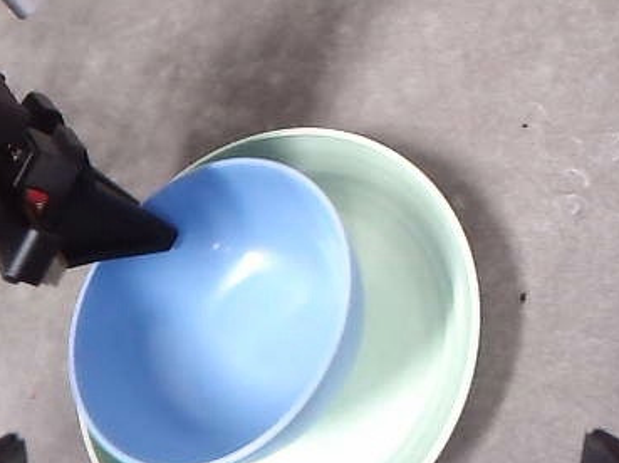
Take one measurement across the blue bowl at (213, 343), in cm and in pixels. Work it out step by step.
True size ≈ 13.4 cm
Opposite edges: (113, 455), (322, 193)
Apparent size = sqrt((322 - 113)^2 + (455 - 193)^2) = 335 px
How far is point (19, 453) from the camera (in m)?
0.12
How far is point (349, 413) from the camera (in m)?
0.33
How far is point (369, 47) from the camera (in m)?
0.40
